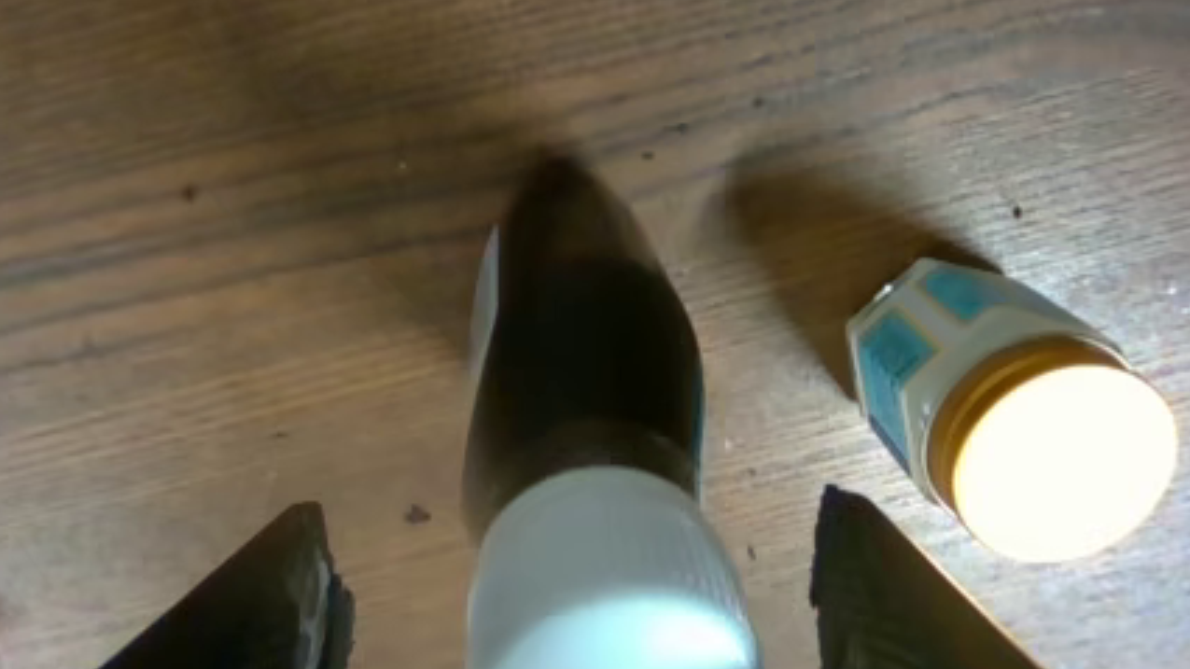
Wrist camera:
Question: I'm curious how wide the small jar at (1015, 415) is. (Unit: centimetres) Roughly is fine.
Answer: 4 cm

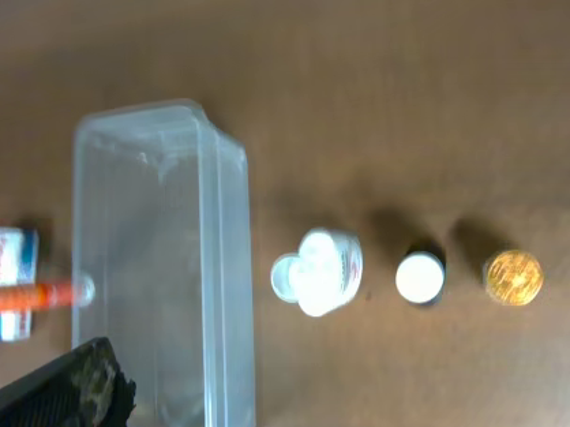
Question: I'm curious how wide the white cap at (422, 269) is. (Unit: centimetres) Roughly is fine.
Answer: 3 cm

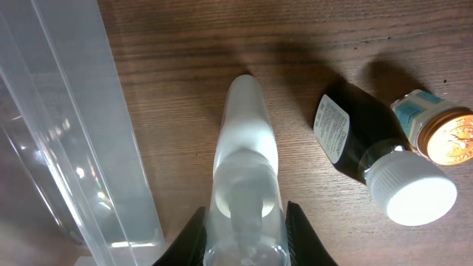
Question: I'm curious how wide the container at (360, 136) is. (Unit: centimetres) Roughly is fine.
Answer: 3 cm

